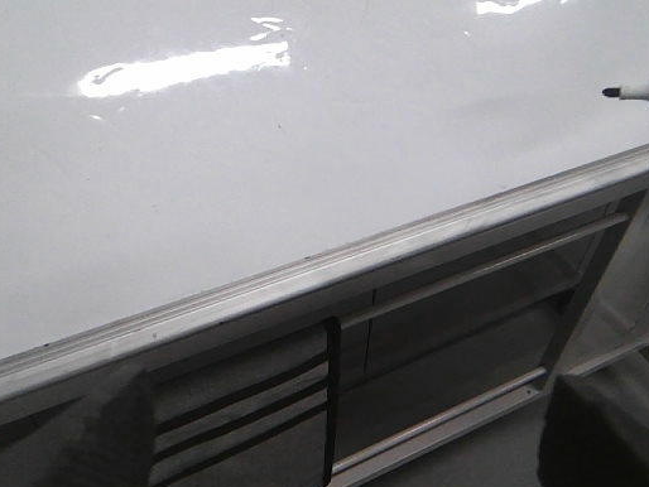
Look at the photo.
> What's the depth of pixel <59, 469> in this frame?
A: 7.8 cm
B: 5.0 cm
A
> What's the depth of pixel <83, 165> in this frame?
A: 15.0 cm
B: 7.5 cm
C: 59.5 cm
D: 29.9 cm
D
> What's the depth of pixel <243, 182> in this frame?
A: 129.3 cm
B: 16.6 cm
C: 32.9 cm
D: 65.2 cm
C
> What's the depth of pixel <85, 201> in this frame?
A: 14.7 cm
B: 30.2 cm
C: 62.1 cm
B
